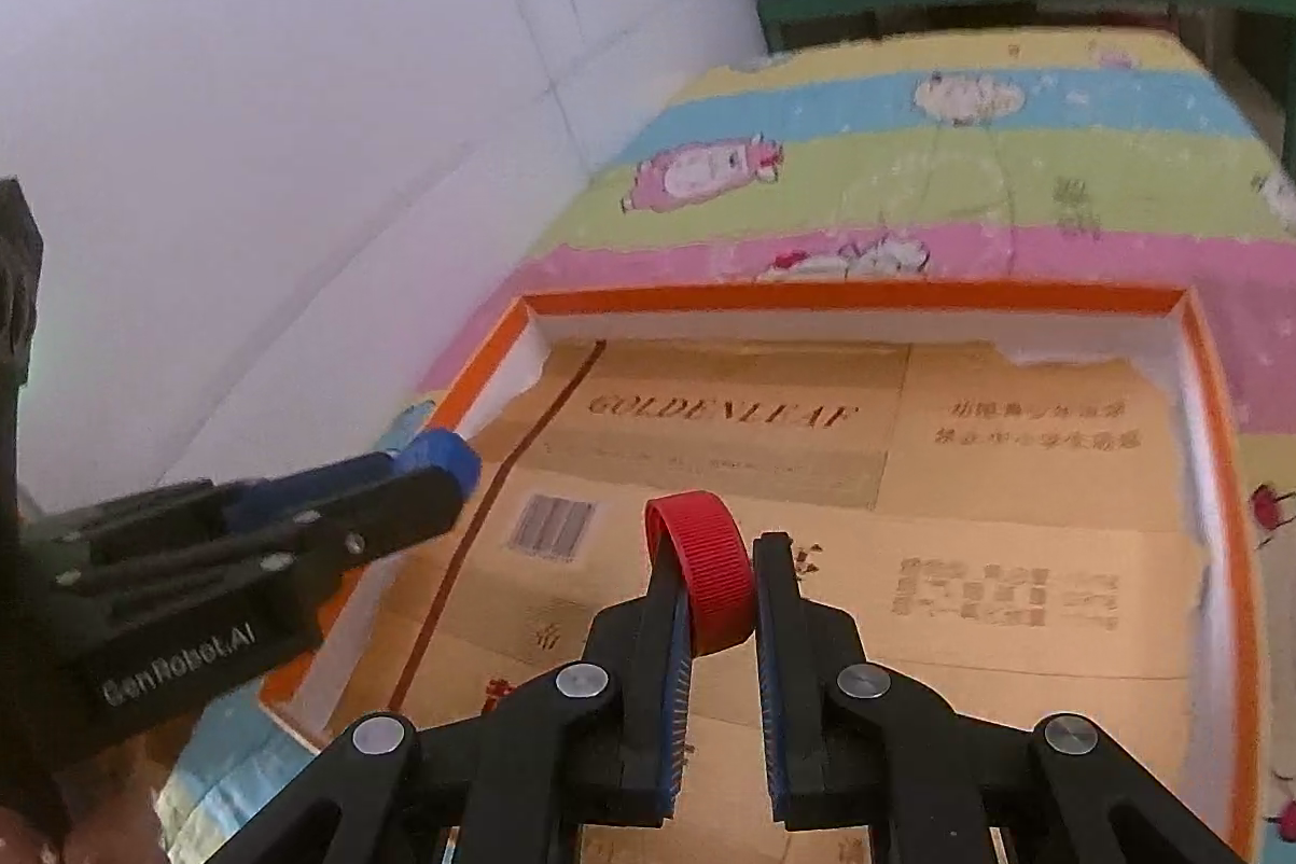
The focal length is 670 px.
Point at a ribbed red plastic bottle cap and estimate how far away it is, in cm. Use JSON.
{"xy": [707, 568], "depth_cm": 10.1}
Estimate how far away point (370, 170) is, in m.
0.33
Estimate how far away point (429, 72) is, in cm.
36.4
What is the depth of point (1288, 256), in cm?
23.7
